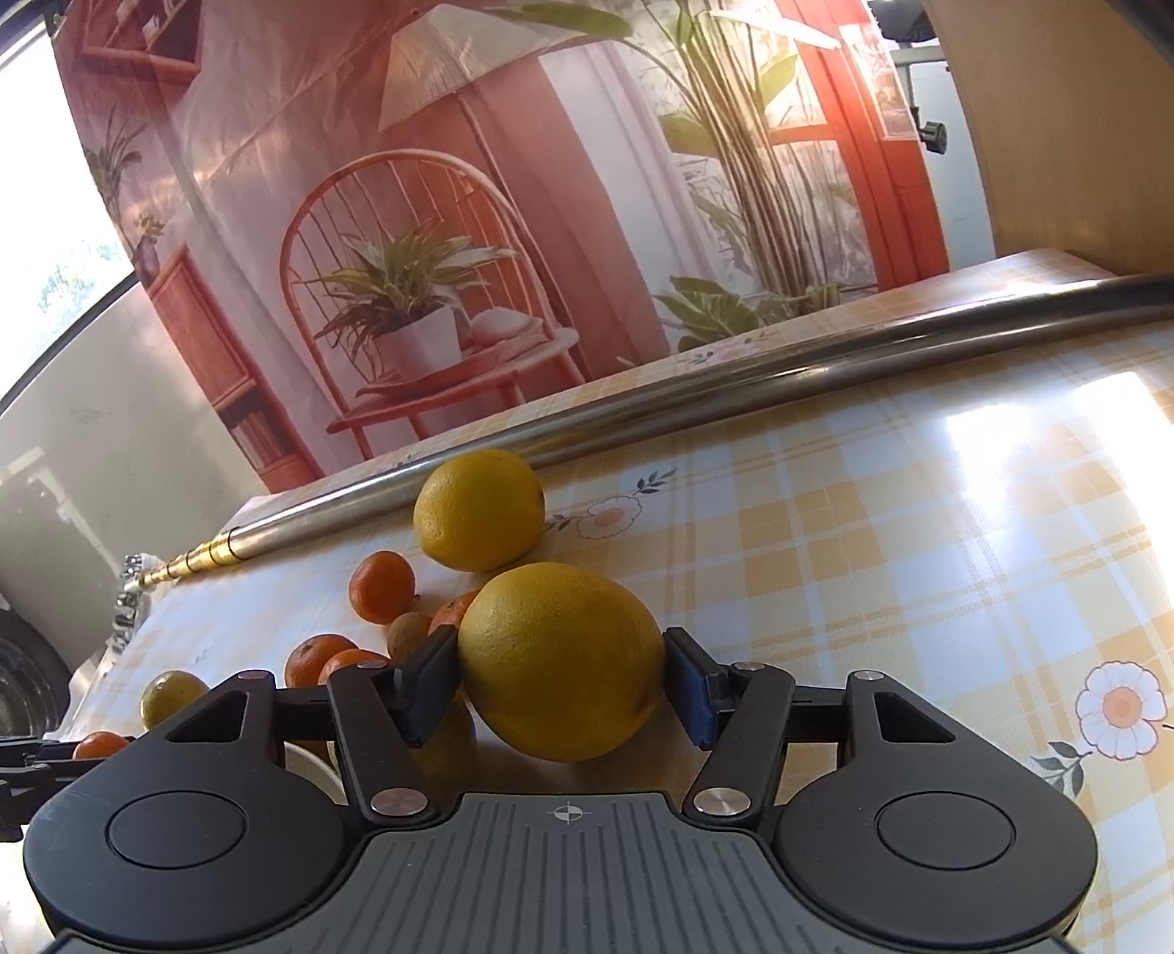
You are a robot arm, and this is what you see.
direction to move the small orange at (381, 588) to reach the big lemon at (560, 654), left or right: right
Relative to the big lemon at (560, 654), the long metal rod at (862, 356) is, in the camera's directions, 145 mm to the right, 105 mm up and 115 mm forward.
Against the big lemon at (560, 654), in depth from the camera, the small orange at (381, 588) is farther.
